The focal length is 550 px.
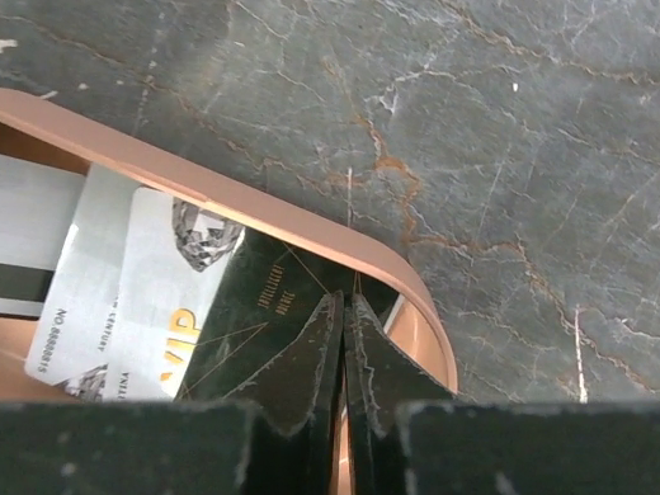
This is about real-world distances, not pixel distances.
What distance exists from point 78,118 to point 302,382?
124 millimetres

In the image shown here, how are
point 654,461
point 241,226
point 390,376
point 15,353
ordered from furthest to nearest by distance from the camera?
point 15,353, point 241,226, point 390,376, point 654,461

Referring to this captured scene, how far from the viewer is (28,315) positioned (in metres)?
0.19

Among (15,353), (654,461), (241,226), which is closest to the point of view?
(654,461)

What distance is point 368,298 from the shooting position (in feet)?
0.57

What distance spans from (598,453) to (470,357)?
164mm

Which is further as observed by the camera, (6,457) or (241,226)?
(241,226)

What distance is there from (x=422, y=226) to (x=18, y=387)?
0.502 ft

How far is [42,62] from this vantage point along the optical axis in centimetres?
18.0

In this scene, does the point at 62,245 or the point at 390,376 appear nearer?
the point at 390,376

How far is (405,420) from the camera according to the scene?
0.03 metres

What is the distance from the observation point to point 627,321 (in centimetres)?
18.1

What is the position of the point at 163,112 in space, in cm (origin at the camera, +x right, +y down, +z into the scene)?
(-5.4, -4.4, 18.0)

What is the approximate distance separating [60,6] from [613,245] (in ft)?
0.64

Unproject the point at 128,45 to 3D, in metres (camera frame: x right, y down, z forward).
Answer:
(-0.064, -0.064, 0.176)

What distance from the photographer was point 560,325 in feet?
0.60

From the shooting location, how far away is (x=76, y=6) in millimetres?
174

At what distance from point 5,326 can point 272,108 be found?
0.410ft

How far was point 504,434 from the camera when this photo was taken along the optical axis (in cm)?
3.2

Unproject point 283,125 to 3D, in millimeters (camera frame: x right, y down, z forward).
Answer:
(-15, -39, 177)

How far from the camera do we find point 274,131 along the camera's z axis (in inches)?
6.99

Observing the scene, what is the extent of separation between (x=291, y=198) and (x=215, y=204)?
0.04 m
